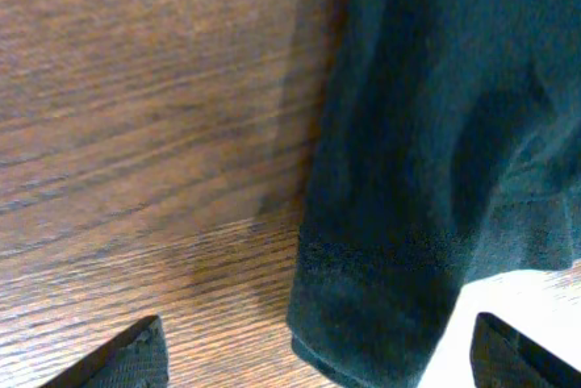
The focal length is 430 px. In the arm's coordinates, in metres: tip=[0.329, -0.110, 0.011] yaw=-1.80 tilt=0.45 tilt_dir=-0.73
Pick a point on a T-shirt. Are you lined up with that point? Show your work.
T-shirt: at (533, 113)
Going straight down, the gripper lands at: (300, 305)
Gap right in the picture ≈ 0.070 m
Gap up in the picture ≈ 0.054 m
Picture right, in the arm's axes = (cos(yaw), sin(yaw)) = (cos(-1.80), sin(-1.80)) = (-0.227, -0.974)
Picture up, in the arm's axes = (-sin(yaw), cos(yaw)) = (0.974, -0.227)
Move = gap right × picture right + gap up × picture up = 0.070 × (-0.227, -0.974) + 0.054 × (0.974, -0.227) = (0.037, -0.080) m
Goal = tip + move = (0.329, -0.110) + (0.037, -0.080) = (0.366, -0.190) m
Distance to move = √(0.037² + (-0.080)²) = 0.088 m
Lined up (within 0.02 m)? 0.088 ≥ 0.02, so no
